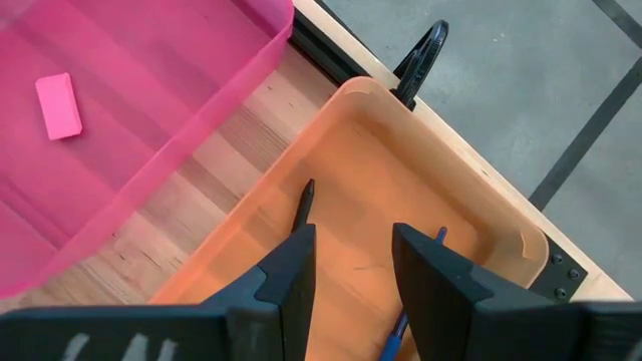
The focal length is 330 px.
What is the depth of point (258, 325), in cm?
4.6
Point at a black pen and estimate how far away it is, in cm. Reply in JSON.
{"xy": [301, 206], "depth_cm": 26.9}
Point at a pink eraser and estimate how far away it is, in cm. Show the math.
Location: (58, 105)
Opposite edges: (51, 76), (66, 137)
Apparent span = sqrt((66 - 51)^2 + (137 - 76)^2) = 63 px
Actual span: about 4.9 cm
Depth = focal length * actual span / apparent span = 330 * 4.9 / 63 = 25.7 cm
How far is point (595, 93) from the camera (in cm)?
131.2
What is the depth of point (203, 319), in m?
0.035
